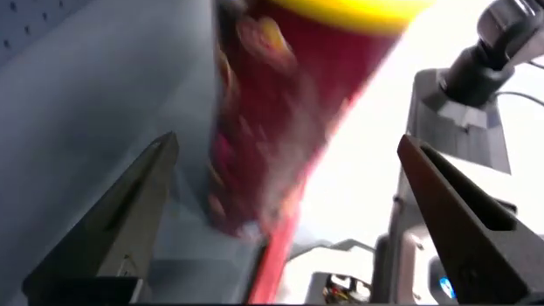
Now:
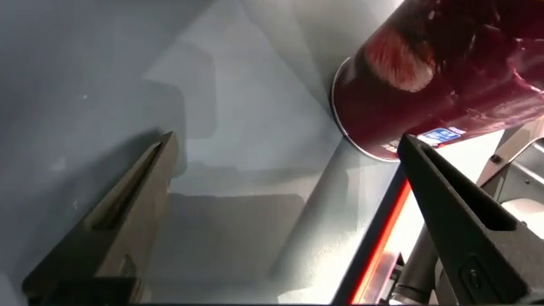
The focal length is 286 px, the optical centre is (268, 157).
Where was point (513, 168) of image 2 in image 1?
[407, 201]
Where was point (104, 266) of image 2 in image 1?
on the gripper
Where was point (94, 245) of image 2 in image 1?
on the gripper
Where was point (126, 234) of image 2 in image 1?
on the gripper
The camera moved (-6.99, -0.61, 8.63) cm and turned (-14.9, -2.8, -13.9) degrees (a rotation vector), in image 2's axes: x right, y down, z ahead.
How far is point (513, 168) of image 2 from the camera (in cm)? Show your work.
In image 1: (407, 201)
Lens distortion: small
Corrected for the turn = (407, 201) rotated by (14.9, 2.8, 13.9) degrees = (416, 161)
Parallax in x = 416 - 513 = -97 px
Pixels from centre = 416 - 268 = 148 px
Depth = (focal length · move right - pixels from centre · move ahead) / parallax = (286 · (-6.99) - 148 · 8.63) / (-97) = (-1999.14 - 1277.24) / (-97) = -3276.38 / (-97) = 33.8 cm
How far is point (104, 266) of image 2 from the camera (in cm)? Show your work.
In image 1: it moves with the camera, so can't triangulate
Depth ≈ 7.0 cm
